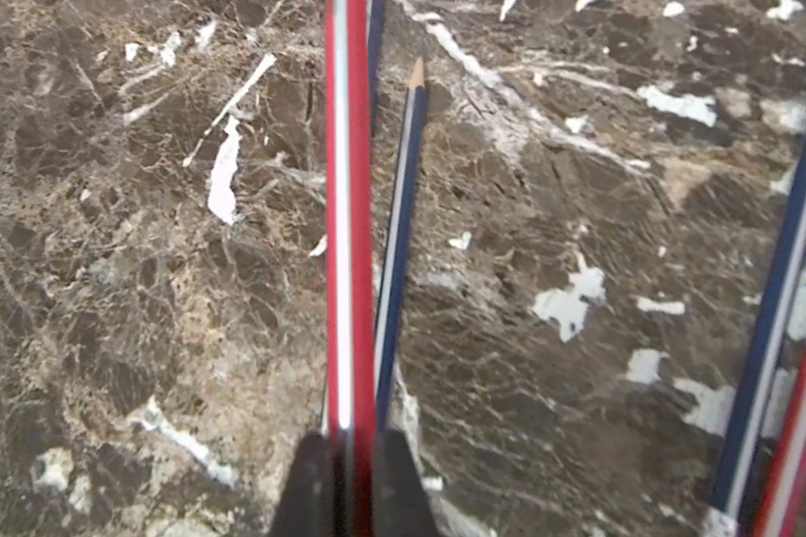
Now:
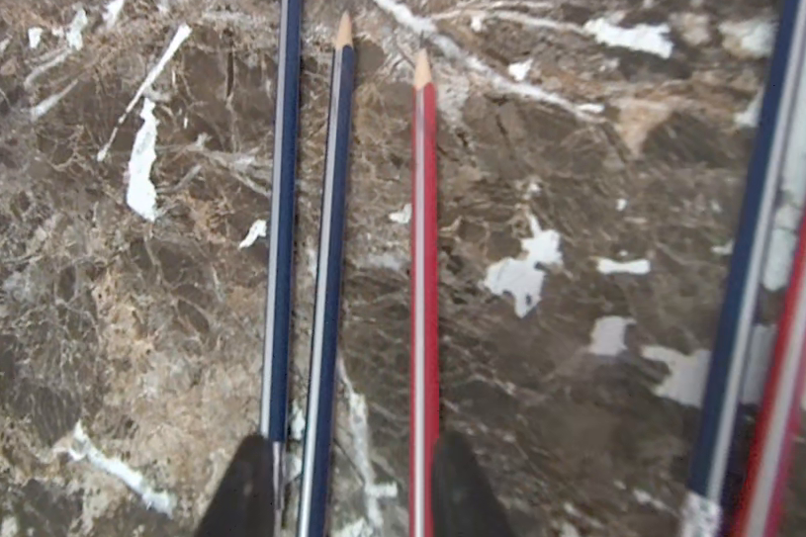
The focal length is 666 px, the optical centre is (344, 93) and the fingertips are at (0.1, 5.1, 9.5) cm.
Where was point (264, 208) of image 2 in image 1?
[334, 223]
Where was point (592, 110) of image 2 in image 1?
[640, 165]
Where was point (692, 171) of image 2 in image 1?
[728, 228]
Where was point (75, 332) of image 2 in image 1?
[153, 316]
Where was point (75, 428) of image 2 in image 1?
[149, 402]
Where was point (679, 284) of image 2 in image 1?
[711, 326]
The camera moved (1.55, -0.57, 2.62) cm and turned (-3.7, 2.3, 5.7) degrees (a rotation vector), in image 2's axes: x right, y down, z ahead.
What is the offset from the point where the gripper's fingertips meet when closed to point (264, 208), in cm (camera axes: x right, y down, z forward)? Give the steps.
Match in image 1: (334, 223)
Lens distortion: small
Without the rotation = (334, 223) rotated by (3.7, -2.3, -5.7) degrees = (318, 181)
Disparity in x = 318 - 264 = 54 px
Pixels from centre = 318 - 344 = -26 px
Depth = (focal length * move right - pixels from centre * move ahead) / disparity = (666 * 1.55 - (-26) * 2.62) / 54 = (1032.3 - (-68.12)) / 54 = 1100.42 / 54 = 20.4 cm
Right of the camera: about -2.4 cm
Down from the camera: about 3.3 cm
From the fingertips = (right, down, depth) - fingertips = (-2.4, 3.3, 20.4) - (0.1, 5.1, 9.5) = (-2.5, -1.8, 10.9) cm
Between the fingers? no
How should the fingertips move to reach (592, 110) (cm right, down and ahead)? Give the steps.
Match in image 1: (640, 165)
Lens distortion: small
Without the rotation = (640, 165) rotated by (3.7, -2.3, -5.7) degrees = (611, 93)
Disparity in x = 611 - 592 = 19 px
Pixels from centre = 611 - 344 = 267 px
Depth = (focal length * move right - pixels from centre * move ahead) / disparity = (666 * 1.55 - 267 * 2.62) / 19 = (1032.3 - 699.54) / 19 = 332.76 / 19 = 17.5 cm
Right of the camera = (x - centre x) * depth / focal length = (592 - 344) * 17.5 / 666 = 6.5 cm
Down from the camera = (y - centre y) * depth / focal length = (110 - 93) * 17.5 / 666 = 0.4 cm
From the fingertips = (right, down, depth) - fingertips = (6.5, 0.4, 17.5) - (0.1, 5.1, 9.5) = (6.4, -4.7, 8.0) cm
Between the fingers? no
